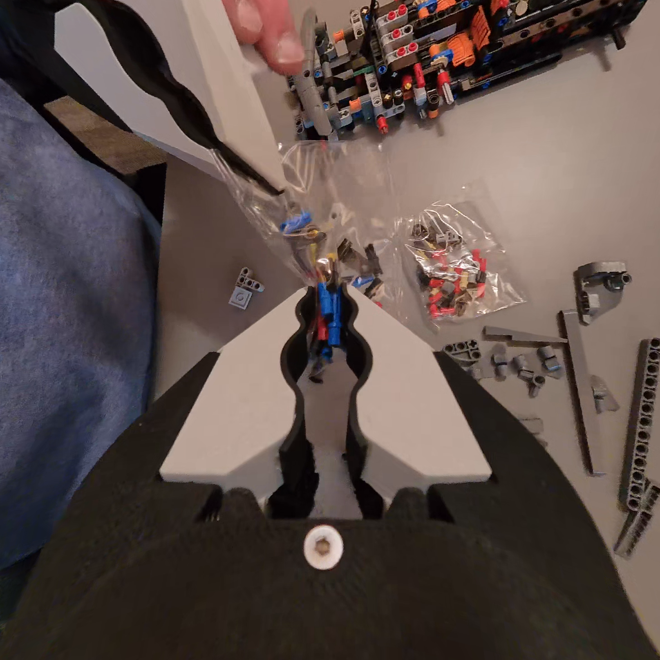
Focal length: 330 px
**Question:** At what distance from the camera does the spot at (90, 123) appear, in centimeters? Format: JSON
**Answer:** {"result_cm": 126.7}

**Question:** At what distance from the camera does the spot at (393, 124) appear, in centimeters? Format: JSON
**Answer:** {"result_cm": 26.6}

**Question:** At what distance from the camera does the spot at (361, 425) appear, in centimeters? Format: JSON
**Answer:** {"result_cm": 7.4}

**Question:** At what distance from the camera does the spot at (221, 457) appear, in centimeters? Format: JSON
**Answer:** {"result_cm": 6.7}

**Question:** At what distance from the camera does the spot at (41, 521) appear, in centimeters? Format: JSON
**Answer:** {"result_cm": 25.7}

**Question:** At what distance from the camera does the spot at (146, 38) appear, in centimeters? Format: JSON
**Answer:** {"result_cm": 12.6}

